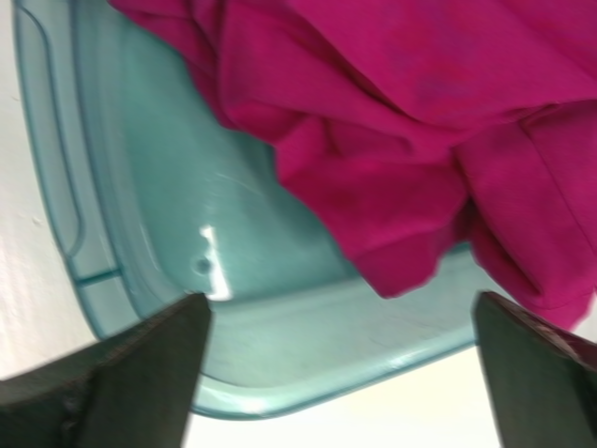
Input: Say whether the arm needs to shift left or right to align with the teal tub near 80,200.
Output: left
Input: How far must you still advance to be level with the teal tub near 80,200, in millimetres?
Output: 33
